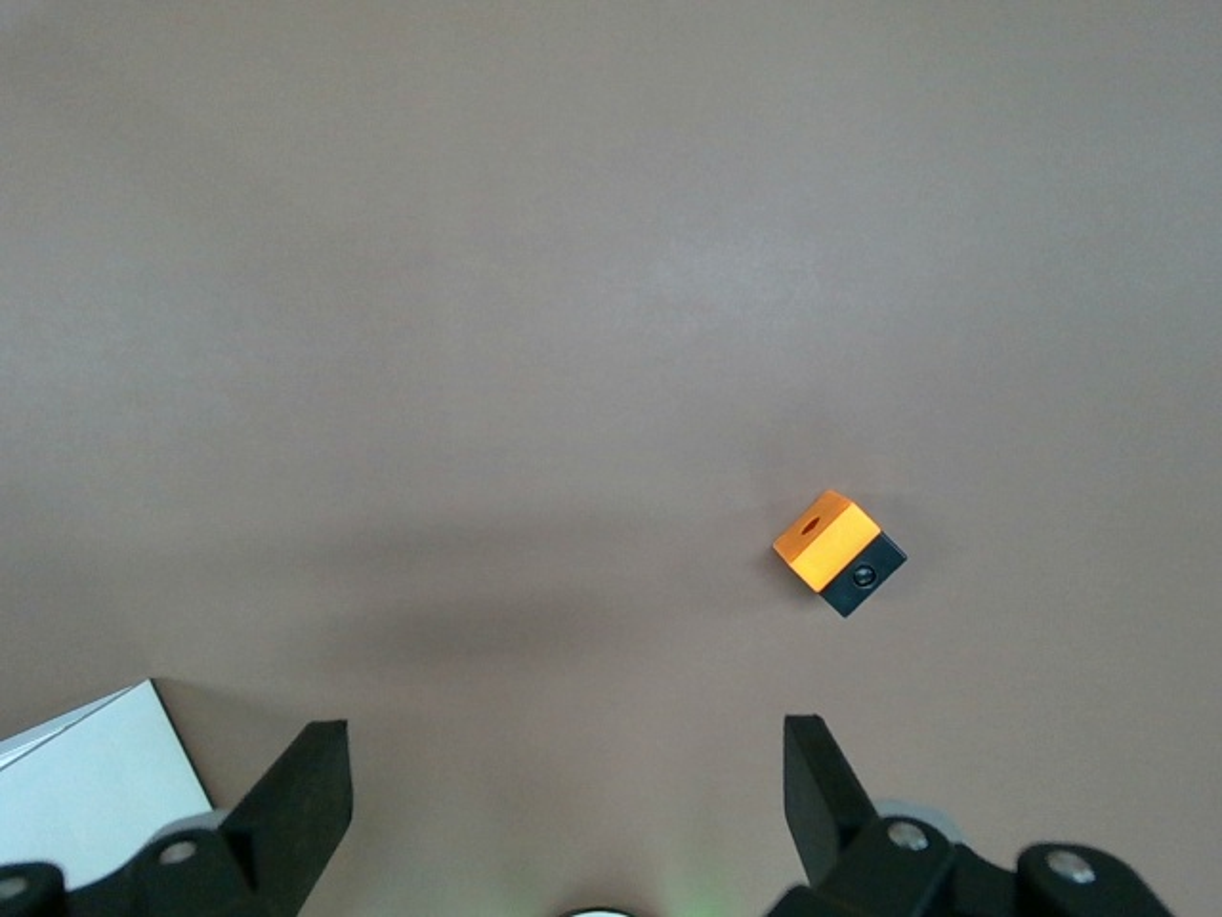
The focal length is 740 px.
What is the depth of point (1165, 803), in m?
0.687
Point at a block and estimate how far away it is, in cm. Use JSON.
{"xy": [837, 549], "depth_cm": 58.6}
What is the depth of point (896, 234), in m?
0.631
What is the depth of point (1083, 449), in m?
0.649
